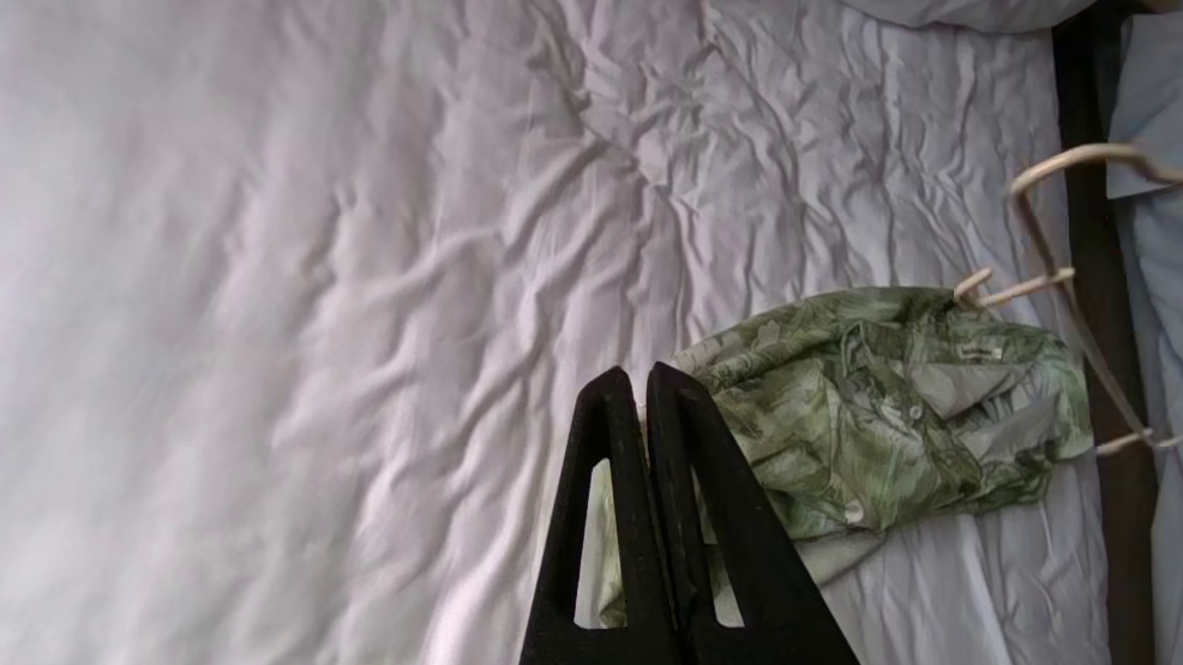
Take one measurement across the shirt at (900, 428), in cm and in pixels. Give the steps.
True span ≈ 22.4 cm
Edge pixels: (849, 290), (932, 512)
Apparent span = sqrt((932 - 849)^2 + (512 - 290)^2) = 237 px
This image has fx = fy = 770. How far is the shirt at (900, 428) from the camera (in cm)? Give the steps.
Distance from the camera = focal length * true span / apparent span = 770 * 22.4 / 237 = 72.8 cm
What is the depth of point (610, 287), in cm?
66.0
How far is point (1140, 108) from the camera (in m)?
1.428
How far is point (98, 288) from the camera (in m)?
0.481
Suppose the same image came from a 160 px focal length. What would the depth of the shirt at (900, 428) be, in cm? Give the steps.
Distance from the camera = focal length * true span / apparent span = 160 * 22.4 / 237 = 15.1 cm
